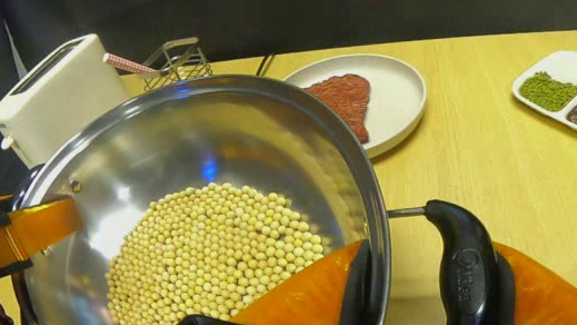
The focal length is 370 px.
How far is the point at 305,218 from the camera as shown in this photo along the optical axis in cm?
22.6

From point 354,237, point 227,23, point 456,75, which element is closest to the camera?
point 354,237

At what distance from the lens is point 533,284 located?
0.089 meters

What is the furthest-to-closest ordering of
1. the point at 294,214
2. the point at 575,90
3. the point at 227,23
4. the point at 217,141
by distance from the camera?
the point at 227,23 > the point at 575,90 > the point at 217,141 > the point at 294,214

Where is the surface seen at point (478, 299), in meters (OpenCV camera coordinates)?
(0.052, 0.051, 0.092)

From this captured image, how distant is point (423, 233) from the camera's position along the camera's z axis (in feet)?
0.974

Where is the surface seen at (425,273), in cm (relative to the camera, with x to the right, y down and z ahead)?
(10.3, 10.7, 26.7)

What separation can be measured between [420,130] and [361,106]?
3.24 inches

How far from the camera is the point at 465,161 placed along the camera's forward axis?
1.098ft

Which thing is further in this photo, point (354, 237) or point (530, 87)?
point (530, 87)

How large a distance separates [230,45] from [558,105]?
1.946ft

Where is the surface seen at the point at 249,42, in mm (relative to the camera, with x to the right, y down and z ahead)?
(-87, -254, 662)

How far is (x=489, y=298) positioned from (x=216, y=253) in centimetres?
17.9

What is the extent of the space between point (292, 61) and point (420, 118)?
292 mm

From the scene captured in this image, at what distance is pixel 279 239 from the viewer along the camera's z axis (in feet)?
0.736

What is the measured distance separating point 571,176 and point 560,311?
278mm

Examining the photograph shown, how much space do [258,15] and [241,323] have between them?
0.625 meters

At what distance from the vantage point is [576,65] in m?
0.341

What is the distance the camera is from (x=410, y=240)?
0.976 ft

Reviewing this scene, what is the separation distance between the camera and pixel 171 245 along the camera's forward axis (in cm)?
24.7

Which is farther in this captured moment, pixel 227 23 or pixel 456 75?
pixel 227 23

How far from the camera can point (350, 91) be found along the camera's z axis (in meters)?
0.441

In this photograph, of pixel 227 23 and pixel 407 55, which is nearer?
pixel 407 55
